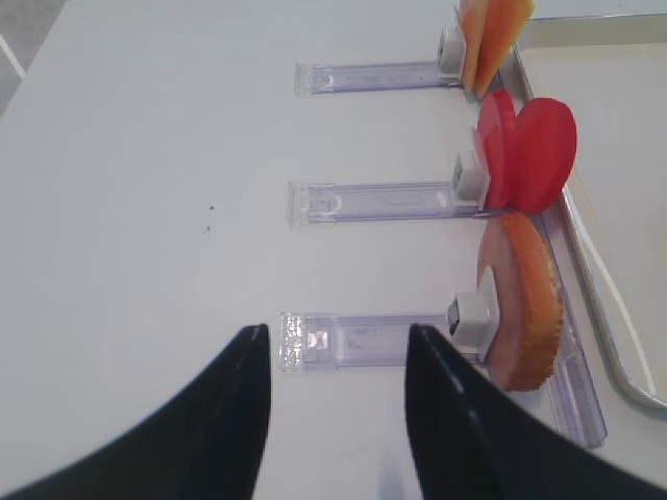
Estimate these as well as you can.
In the eye-in-hand camera, the up/down gap between the gripper's aim and the tomato slice at (545, 122) is 0.01m up.
In the left-right direction, the tomato slice at (545, 122) is displaced from the claw by 0.14m to the right.
The approach depth from the fingertips to the tomato slice at (545, 122) is about 0.23m.
